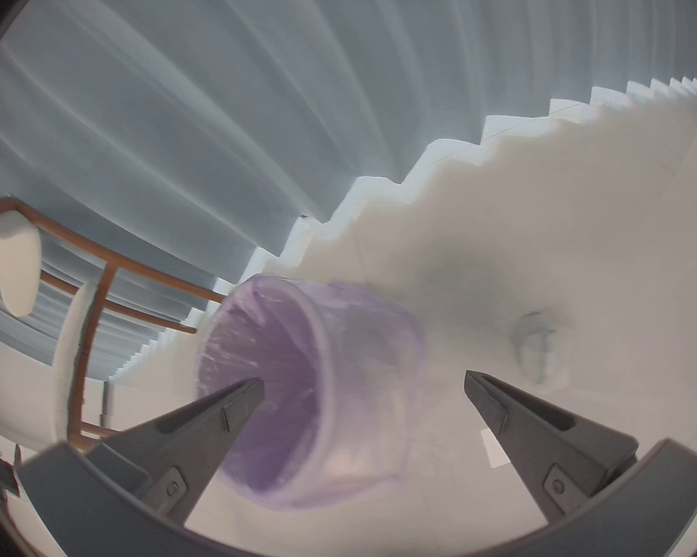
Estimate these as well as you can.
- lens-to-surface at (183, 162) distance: 34.0 centimeters
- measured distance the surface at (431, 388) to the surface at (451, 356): 5.9 centimeters
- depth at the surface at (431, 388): 30.5 centimeters
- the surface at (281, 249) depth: 58.0 centimeters
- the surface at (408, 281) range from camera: 38.9 centimeters
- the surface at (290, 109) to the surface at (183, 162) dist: 23.2 centimeters
